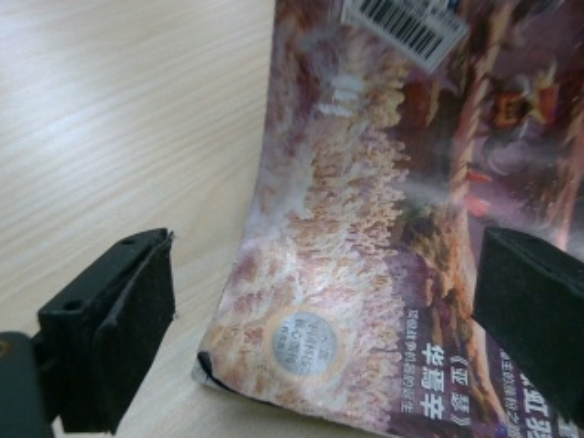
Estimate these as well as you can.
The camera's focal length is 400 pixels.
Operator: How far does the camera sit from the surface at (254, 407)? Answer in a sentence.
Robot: The distance from the camera to the surface at (254, 407) is 5.4 in.
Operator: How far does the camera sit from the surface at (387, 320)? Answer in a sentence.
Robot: The distance from the camera to the surface at (387, 320) is 6.1 in.
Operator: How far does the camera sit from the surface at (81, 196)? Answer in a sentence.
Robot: The distance from the camera to the surface at (81, 196) is 7.6 in.
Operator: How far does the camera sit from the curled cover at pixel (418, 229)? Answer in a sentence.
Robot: The distance from the camera to the curled cover at pixel (418, 229) is 6.9 in.
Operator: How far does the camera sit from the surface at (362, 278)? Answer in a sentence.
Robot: The distance from the camera to the surface at (362, 278) is 6.5 in.
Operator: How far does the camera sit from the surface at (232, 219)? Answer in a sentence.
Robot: The distance from the camera to the surface at (232, 219) is 7.3 in.
